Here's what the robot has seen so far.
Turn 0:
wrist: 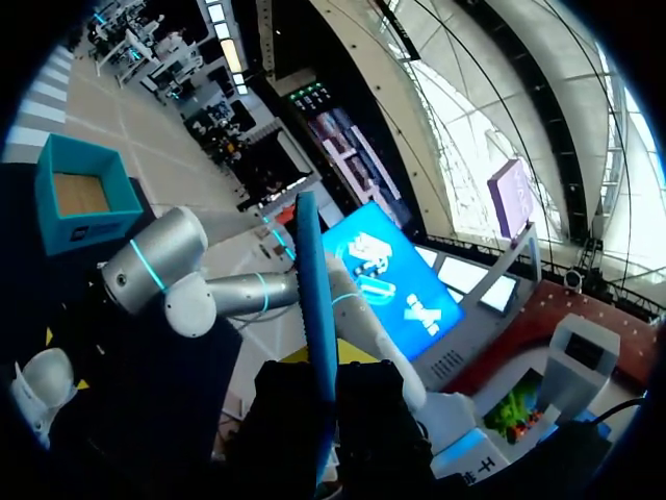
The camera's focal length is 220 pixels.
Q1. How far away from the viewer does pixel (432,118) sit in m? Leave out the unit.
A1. 5.37

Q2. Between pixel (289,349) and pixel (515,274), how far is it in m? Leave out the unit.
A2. 4.09

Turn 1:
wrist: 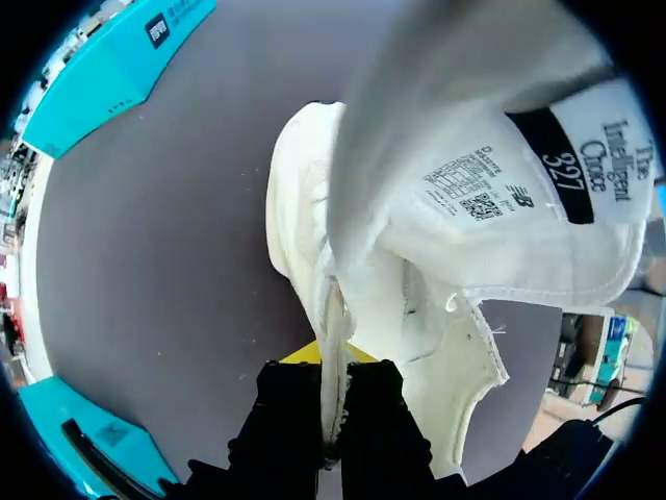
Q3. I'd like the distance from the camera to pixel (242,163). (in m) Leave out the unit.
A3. 0.17

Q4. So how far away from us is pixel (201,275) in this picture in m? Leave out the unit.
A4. 0.15

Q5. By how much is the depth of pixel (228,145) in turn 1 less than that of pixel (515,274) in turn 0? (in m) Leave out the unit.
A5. 2.66

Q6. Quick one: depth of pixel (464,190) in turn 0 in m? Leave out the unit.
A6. 5.55

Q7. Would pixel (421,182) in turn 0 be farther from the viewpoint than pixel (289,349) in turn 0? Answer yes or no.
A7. yes

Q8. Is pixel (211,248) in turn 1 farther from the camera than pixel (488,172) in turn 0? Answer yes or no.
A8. no

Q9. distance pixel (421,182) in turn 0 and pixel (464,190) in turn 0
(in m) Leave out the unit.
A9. 1.67

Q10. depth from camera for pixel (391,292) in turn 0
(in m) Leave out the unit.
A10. 1.36

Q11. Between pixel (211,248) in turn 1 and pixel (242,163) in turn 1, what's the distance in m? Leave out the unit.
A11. 0.08

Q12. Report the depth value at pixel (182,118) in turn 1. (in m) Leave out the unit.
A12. 0.16

